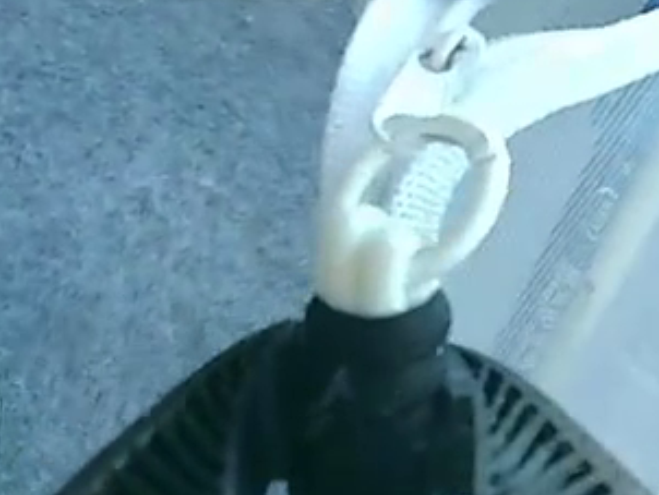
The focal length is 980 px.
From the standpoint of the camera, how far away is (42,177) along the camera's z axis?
389 mm

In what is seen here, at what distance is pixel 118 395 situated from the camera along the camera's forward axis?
330 mm

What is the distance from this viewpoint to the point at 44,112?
41.2cm

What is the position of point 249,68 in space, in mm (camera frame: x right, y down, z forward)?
(-36, -81, 445)

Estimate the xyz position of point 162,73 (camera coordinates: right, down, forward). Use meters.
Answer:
(-0.073, -0.077, 0.437)

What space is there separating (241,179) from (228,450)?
29.6 centimetres

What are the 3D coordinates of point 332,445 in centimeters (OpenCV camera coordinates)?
(0.1, 2.3, 11.8)

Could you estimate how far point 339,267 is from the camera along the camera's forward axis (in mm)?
113

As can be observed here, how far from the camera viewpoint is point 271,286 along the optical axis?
36.6 cm

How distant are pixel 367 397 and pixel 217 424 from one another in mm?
17

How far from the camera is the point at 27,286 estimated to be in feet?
1.167

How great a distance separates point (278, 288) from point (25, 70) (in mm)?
155

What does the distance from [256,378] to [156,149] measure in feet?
0.979

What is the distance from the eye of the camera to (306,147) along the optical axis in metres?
0.416

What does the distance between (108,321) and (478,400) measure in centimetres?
25.3

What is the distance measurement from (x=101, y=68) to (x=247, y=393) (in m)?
0.344

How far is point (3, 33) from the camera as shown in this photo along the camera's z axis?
443mm

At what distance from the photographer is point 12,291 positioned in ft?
1.161
